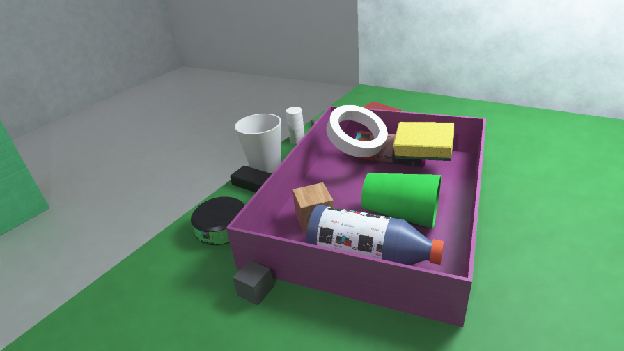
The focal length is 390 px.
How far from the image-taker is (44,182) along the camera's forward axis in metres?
2.391

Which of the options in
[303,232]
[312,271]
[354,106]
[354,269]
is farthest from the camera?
[354,106]

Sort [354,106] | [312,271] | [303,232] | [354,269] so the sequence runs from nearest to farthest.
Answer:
1. [354,269]
2. [312,271]
3. [303,232]
4. [354,106]

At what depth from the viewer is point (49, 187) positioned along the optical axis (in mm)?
2331

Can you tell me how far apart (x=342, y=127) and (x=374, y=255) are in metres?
0.387

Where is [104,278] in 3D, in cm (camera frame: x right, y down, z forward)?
(-29.4, 14.7, 56.0)

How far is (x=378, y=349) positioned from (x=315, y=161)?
40.8 cm

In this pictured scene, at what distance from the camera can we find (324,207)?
545 mm

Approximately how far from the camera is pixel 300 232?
60.2 centimetres

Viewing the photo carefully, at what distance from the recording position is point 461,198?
0.640 m

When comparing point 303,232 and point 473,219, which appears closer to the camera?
point 473,219

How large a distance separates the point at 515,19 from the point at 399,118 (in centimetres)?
35.8

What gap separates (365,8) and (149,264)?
80.6 cm

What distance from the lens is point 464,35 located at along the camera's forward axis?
0.921 meters

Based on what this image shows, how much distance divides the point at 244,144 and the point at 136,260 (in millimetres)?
267

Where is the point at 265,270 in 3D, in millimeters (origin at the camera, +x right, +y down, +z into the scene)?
(-59, 121, 501)

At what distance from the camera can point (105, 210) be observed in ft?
6.841

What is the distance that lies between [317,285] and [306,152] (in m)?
0.283

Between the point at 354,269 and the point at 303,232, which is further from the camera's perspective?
the point at 303,232

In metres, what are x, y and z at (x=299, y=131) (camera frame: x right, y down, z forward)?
(-0.026, -0.093, 0.832)

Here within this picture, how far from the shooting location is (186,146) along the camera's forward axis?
2.625m

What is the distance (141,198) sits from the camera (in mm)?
2150

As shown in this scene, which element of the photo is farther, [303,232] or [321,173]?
[321,173]
